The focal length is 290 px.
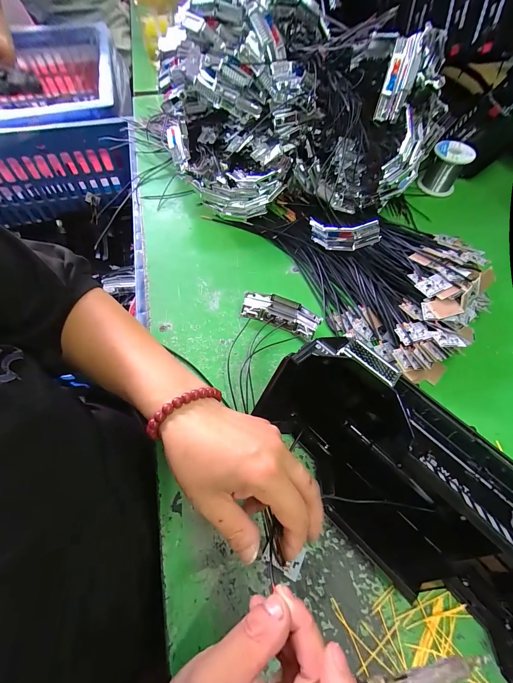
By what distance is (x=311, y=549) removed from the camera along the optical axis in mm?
256

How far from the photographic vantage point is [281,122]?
0.41 m

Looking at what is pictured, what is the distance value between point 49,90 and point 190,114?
1103 mm

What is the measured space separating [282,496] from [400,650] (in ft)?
0.57

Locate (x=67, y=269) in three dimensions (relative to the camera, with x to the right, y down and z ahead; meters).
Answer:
(-0.178, -0.068, 0.271)

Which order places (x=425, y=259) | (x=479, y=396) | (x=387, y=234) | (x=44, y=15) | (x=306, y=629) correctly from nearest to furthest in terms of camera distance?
(x=306, y=629)
(x=479, y=396)
(x=425, y=259)
(x=387, y=234)
(x=44, y=15)

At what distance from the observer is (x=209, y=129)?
0.47 m

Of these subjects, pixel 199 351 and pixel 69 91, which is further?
pixel 69 91

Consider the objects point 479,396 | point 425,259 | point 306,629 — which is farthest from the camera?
point 425,259

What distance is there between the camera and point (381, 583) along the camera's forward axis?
0.24 meters

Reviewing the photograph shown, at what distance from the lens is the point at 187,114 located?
1.625 ft

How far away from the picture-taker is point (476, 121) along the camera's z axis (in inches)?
18.05

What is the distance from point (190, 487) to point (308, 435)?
13.9cm

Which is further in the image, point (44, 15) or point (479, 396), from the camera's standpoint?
point (44, 15)

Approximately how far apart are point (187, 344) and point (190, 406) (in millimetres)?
153

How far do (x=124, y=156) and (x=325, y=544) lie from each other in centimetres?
91.3

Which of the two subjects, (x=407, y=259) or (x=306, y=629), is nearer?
(x=306, y=629)

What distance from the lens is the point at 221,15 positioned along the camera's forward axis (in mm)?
393

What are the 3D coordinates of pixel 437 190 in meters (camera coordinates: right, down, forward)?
(0.323, -0.270, 0.513)

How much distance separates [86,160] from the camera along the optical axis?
2.498 feet

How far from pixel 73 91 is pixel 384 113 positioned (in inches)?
53.65

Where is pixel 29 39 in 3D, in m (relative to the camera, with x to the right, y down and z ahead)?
(-0.882, -1.174, 1.114)

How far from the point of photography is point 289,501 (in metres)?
0.19
